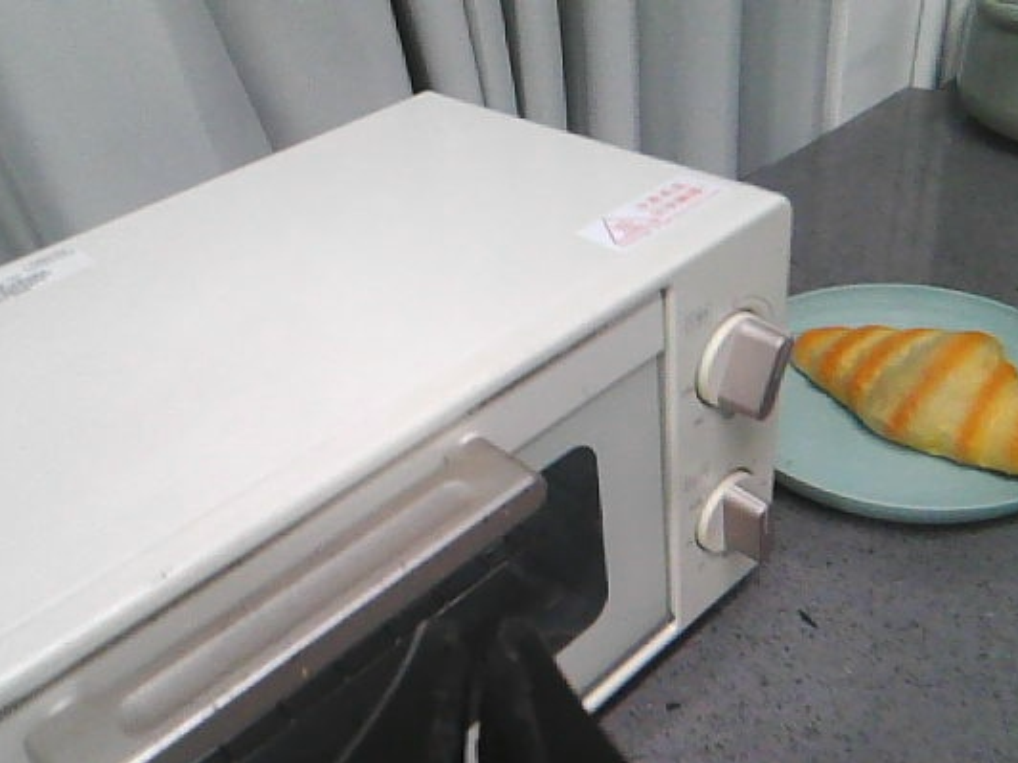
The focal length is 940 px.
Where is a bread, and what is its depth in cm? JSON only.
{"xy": [930, 391], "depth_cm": 48.7}
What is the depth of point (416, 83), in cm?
59.0
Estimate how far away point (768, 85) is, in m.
0.794
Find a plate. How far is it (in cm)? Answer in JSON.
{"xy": [839, 463], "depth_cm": 50.4}
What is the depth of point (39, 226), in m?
0.464
